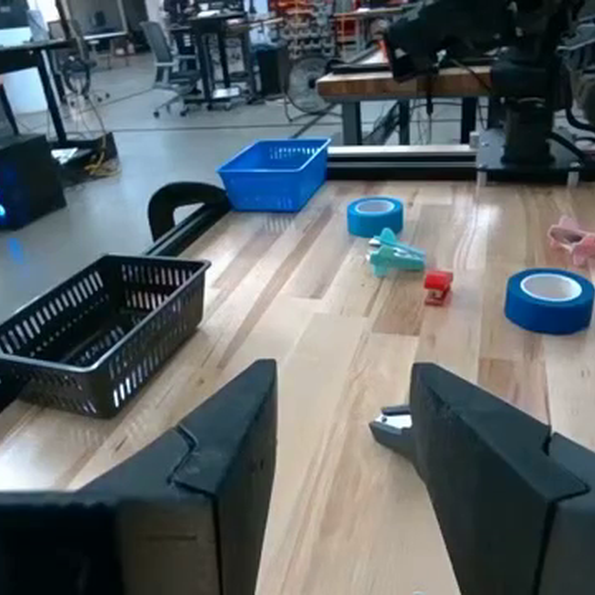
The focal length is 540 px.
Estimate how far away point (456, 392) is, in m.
0.089
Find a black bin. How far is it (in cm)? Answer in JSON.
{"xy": [86, 341], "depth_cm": 45.1}
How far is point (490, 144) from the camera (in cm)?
75.7
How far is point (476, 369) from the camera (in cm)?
37.1
